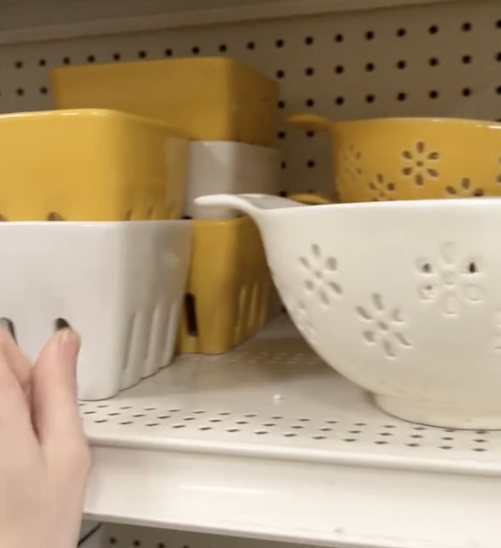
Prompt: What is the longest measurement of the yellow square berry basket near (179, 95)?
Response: That's around 13.2 centimeters.

